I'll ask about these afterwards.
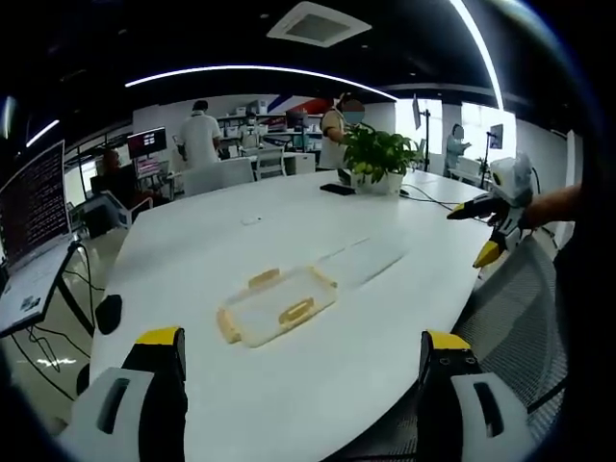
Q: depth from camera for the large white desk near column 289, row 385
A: 19.3 cm
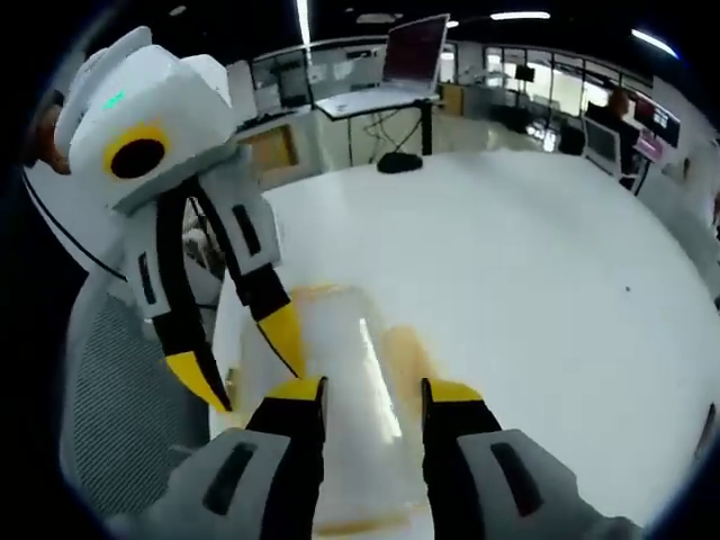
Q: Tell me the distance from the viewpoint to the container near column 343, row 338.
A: 22.9 cm
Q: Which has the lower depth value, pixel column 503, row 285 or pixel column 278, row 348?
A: pixel column 278, row 348
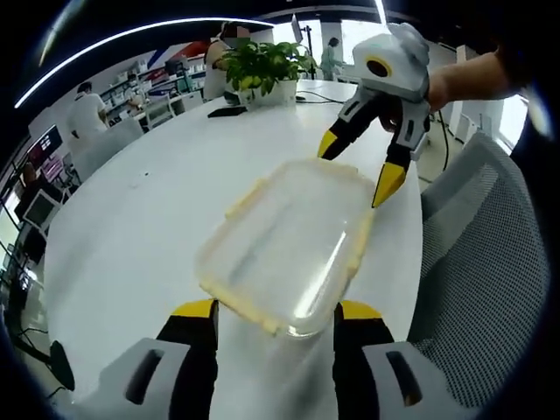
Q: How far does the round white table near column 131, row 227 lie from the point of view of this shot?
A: 25.9 cm
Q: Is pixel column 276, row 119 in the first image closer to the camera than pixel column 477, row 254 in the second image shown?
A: no
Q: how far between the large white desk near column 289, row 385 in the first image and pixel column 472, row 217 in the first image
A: 40.0 cm
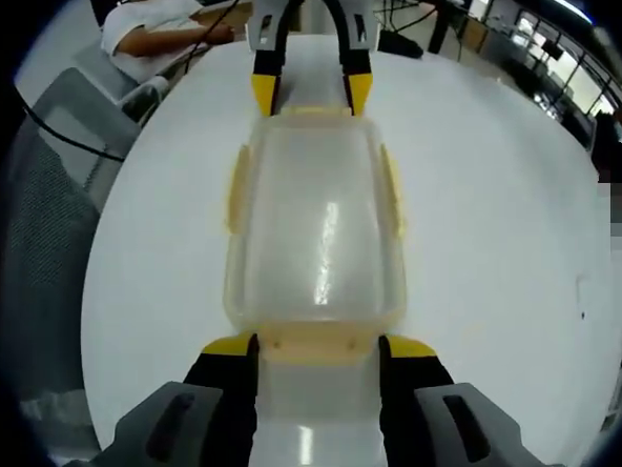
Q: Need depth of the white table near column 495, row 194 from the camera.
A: 15.5 cm
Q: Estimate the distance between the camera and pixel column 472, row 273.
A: 12.9 cm
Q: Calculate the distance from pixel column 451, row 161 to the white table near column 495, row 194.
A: 5.5 cm
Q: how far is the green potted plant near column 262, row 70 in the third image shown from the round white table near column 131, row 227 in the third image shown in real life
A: 67.4 cm
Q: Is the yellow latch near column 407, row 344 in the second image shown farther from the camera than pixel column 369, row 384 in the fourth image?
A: yes
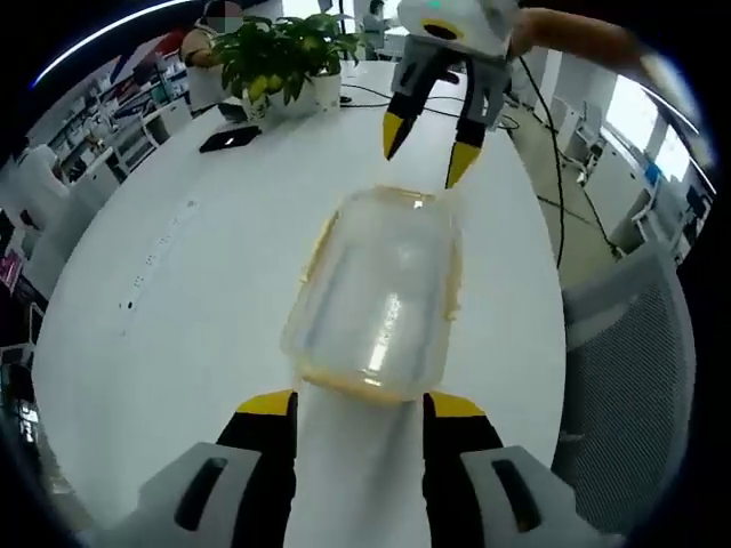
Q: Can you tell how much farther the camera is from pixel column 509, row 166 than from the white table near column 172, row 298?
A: 14.4 cm
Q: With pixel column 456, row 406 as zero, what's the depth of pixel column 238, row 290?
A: 16.1 cm
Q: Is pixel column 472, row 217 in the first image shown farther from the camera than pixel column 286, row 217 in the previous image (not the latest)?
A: yes
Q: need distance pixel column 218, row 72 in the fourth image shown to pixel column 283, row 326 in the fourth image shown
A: 34.1 cm
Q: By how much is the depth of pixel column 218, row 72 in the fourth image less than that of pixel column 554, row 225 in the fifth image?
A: 120.0 cm
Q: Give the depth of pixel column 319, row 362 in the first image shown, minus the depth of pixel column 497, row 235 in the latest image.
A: -6.4 cm
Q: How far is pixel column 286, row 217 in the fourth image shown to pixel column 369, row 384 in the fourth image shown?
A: 11.8 cm
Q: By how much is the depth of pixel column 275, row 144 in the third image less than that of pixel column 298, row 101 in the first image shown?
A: 508.1 cm
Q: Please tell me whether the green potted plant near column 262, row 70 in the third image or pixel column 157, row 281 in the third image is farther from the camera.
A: the green potted plant near column 262, row 70 in the third image
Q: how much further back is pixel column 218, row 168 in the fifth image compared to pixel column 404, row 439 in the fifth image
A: 22.1 cm
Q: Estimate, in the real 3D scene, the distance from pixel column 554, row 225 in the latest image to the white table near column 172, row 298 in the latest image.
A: 221.0 cm
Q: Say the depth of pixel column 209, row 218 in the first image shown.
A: 66.6 cm
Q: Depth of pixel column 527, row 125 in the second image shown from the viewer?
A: 324.8 cm
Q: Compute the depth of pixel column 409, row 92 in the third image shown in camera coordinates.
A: 11.3 cm
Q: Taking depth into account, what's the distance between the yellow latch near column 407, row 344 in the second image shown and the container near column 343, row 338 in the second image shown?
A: 6.3 cm
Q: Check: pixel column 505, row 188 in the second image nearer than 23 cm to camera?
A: no
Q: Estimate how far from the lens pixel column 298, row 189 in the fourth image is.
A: 15.3 cm
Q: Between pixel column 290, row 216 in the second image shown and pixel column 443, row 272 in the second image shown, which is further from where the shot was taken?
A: pixel column 290, row 216 in the second image shown
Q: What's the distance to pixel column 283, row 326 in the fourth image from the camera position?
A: 11.3 cm
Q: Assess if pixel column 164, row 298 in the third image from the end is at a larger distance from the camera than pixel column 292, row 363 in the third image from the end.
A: yes
